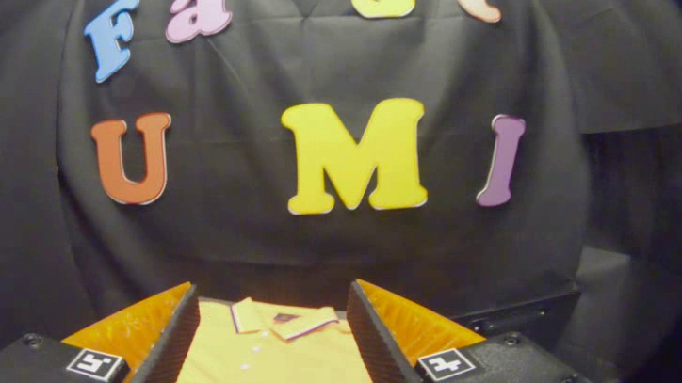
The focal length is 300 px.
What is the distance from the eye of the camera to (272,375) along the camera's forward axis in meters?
0.31

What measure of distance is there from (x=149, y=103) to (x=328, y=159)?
1.824ft

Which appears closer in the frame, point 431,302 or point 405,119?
point 405,119

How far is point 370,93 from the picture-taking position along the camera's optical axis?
74.3 cm

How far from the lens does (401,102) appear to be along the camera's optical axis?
2.460ft

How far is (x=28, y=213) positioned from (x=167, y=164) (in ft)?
1.75

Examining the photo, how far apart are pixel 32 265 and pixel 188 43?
0.97 metres

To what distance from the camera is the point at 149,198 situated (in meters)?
0.77

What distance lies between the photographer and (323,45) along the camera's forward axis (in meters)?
0.71

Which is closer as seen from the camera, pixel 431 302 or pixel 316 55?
pixel 316 55

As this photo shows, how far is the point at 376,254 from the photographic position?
835mm

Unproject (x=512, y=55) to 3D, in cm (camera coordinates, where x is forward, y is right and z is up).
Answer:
(72.5, 55.8, 44.4)

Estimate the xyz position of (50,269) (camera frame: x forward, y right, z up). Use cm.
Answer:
(61.8, -92.9, -33.9)

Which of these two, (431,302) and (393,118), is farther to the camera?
(431,302)

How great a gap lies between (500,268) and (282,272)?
2.348 ft

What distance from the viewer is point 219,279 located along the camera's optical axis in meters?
0.84

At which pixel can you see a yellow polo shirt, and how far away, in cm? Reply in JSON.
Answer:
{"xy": [270, 377], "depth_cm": 30.7}

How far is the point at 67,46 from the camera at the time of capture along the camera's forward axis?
0.61 metres
